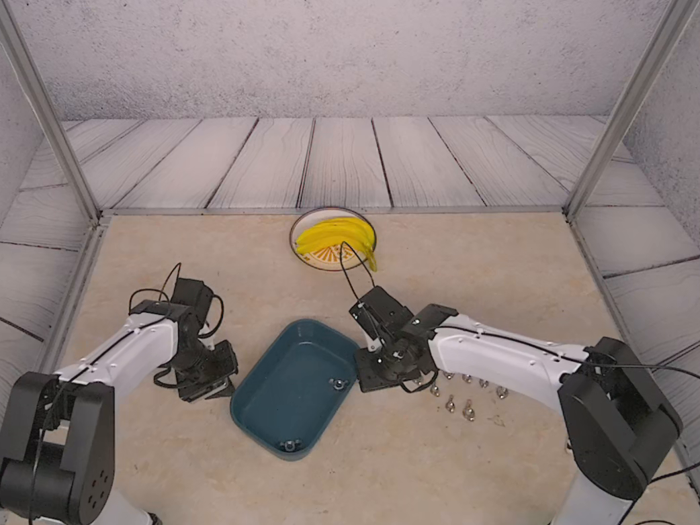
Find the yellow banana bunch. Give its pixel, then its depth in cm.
(355, 232), 111.9 cm
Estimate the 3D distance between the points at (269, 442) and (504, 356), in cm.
45.5
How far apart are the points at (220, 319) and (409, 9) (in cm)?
63.7
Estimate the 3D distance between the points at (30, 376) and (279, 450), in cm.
47.6
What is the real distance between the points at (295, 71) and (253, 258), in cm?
41.0
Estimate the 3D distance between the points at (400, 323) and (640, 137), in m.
0.708
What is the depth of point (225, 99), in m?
1.047
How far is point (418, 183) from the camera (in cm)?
122.1
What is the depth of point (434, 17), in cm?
92.1
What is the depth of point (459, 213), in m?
1.232
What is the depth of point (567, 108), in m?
1.061
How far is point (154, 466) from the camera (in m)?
0.855
